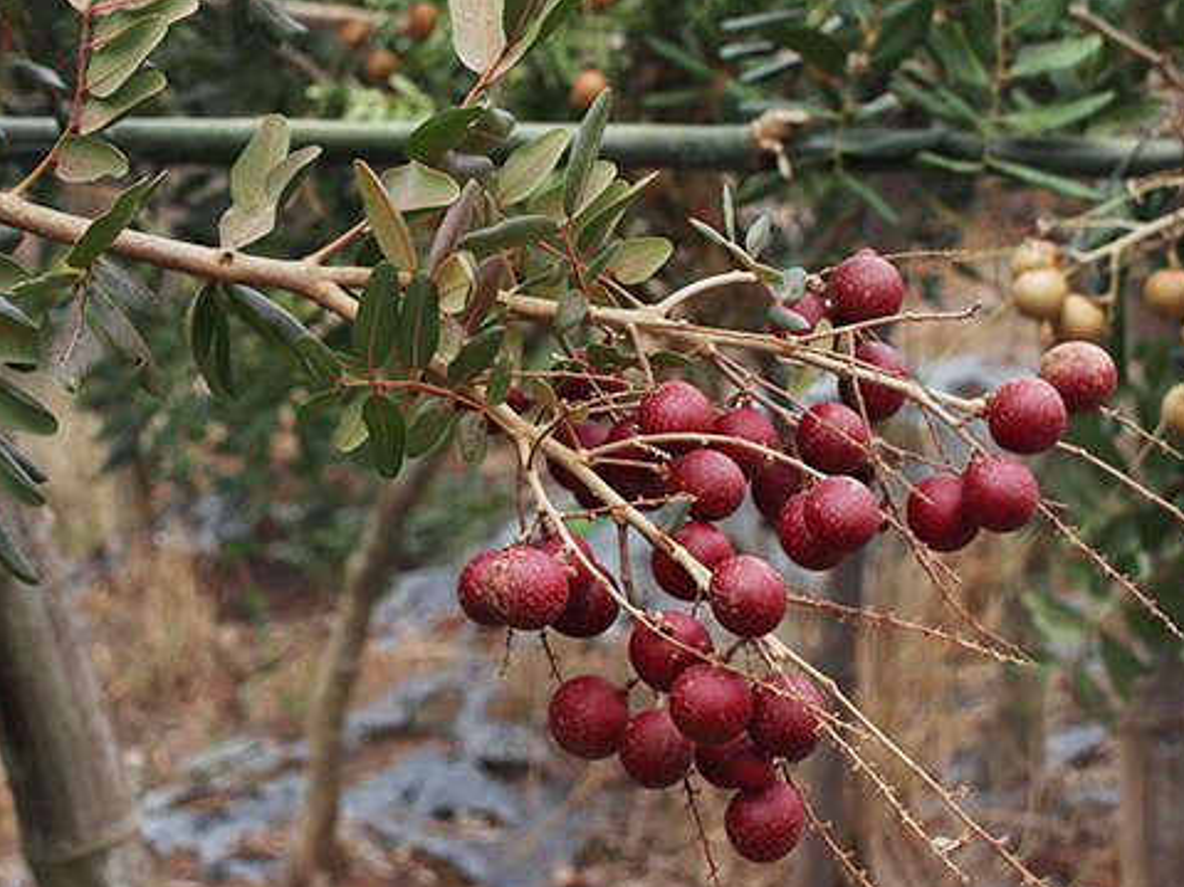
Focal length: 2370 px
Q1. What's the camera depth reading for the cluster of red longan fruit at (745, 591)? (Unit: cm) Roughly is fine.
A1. 70 centimetres.

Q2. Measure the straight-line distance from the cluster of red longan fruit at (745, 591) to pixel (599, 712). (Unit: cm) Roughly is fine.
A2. 8 centimetres.

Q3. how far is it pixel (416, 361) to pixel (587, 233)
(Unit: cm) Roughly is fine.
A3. 7 centimetres.

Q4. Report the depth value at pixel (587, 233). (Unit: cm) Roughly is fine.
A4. 75 centimetres.

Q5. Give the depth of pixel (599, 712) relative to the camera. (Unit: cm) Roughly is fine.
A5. 75 centimetres.

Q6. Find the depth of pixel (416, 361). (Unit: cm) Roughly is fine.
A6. 72 centimetres.

